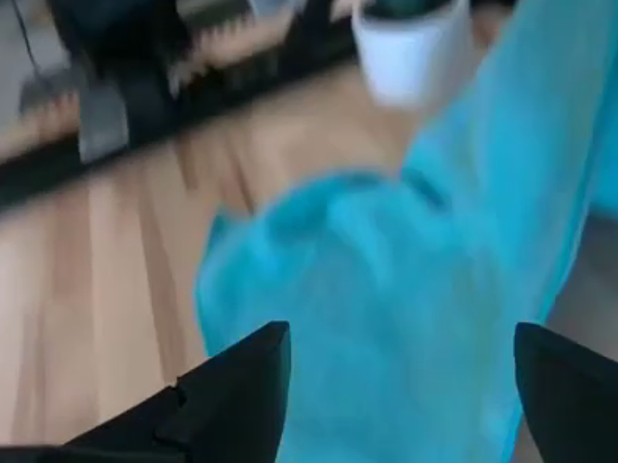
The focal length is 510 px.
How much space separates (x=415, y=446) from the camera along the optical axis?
244 mm

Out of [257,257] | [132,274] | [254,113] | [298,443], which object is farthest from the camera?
[254,113]

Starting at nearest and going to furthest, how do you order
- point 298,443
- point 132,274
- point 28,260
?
point 298,443 < point 132,274 < point 28,260

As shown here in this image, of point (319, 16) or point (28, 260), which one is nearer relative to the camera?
point (28, 260)

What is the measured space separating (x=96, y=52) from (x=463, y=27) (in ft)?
1.01

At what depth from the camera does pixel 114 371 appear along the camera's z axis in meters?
0.34

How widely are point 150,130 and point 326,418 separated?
0.35 m

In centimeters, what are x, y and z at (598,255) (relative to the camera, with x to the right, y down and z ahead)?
(17.6, 1.5, 29.1)

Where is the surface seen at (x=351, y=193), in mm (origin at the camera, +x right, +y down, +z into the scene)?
(29, -25, 340)

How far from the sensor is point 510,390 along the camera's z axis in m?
0.24

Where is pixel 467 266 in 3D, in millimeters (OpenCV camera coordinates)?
(91, 20, 285)

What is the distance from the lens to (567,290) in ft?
0.93

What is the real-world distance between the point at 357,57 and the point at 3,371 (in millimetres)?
412

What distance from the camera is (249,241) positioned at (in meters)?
0.35

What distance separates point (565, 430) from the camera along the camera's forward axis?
79 mm

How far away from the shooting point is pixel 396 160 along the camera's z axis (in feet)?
1.33

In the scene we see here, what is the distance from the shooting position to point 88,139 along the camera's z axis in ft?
1.69

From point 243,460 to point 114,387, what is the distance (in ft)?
0.95

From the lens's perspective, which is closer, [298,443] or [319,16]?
[298,443]

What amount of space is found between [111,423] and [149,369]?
28.9 cm

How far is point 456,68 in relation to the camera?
1.381 feet

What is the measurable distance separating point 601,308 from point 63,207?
1.493 ft

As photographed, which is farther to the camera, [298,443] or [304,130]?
[304,130]
